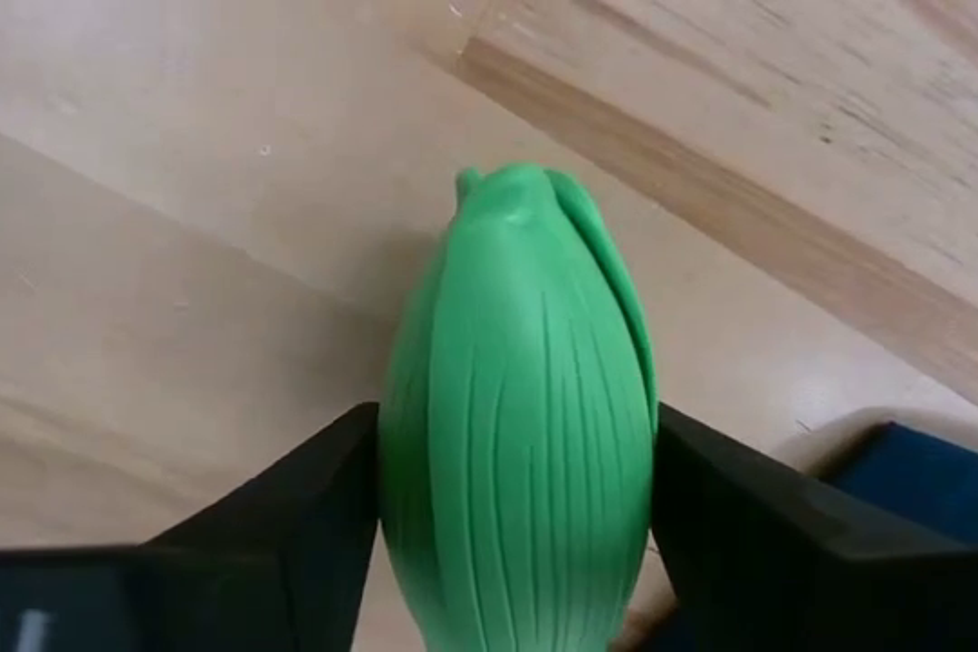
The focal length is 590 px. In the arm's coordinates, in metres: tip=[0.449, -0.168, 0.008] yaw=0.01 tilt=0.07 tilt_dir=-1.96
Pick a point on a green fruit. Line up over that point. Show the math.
Green fruit: at (520, 435)
Where the gripper would land: (517, 427)
Gap right in the image ≈ -0.002 m
Gap up in the image ≈ 0.015 m
Image right, in the arm's axes = (cos(yaw), sin(yaw)) = (cos(0.01), sin(0.01)) = (1.000, 0.010)
Image up, in the arm's axes = (-sin(yaw), cos(yaw)) = (-0.010, 1.000)
Move = gap right × image right + gap up × image up = -0.002 × (1.000, 0.010) + 0.015 × (-0.010, 1.000) = (-0.002, 0.015) m
New position = tip + move = (0.449, -0.168) + (-0.002, 0.015) = (0.447, -0.153) m
Distance to move = √((-0.002)² + 0.015²) = 0.015 m
Lined up before moving (within 0.02 m)? 0.015 < 0.02, so yes
